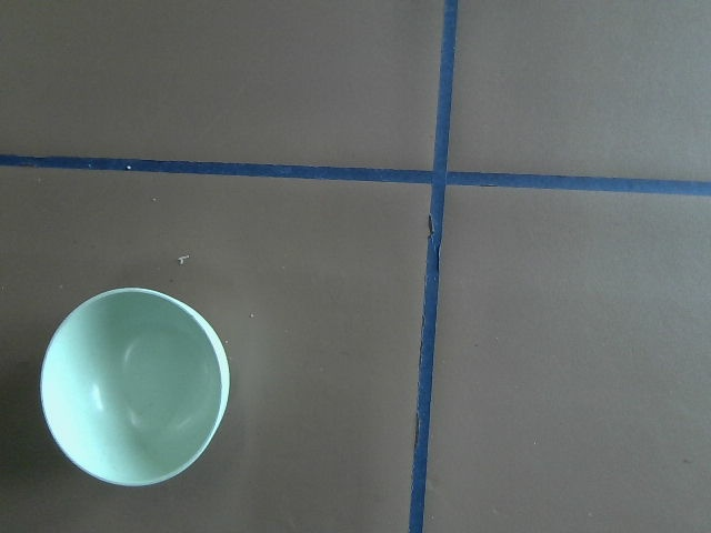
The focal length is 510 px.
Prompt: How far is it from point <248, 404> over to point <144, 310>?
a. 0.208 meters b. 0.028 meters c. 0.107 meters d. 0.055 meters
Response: c

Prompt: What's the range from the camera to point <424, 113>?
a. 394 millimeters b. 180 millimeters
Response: a

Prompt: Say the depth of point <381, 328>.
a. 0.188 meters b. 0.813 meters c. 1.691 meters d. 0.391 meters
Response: d

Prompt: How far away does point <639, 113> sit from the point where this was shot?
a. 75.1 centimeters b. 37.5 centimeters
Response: b

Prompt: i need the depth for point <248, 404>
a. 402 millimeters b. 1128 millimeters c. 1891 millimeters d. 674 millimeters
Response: a

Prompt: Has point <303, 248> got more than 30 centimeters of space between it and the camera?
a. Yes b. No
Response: a

